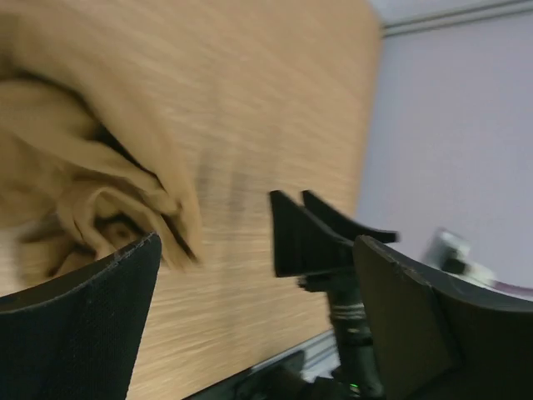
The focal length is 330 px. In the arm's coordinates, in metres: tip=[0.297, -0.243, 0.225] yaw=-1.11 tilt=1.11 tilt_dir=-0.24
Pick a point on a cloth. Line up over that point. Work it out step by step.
Cloth: pixel (89, 156)
Where the gripper would land: (70, 206)
Error right in the picture ≈ 0.019 m
Error up in the picture ≈ 0.041 m
Picture right, in the arm's axes = (cos(yaw), sin(yaw)) = (cos(-1.11), sin(-1.11)) = (0.445, -0.896)
Picture up, in the arm's axes = (-sin(yaw), cos(yaw)) = (0.896, 0.445)
Move = error right · picture right + error up · picture up = 0.019 · (0.445, -0.896) + 0.041 · (0.896, 0.445) = (0.045, 0.001) m
Target = tip + move = (0.297, -0.243) + (0.045, 0.001) = (0.342, -0.242) m
Length of the move = √(0.045² + 0.001²) = 0.045 m
Already lined up (within 0.02 m)? 0.045 ≥ 0.02, so no
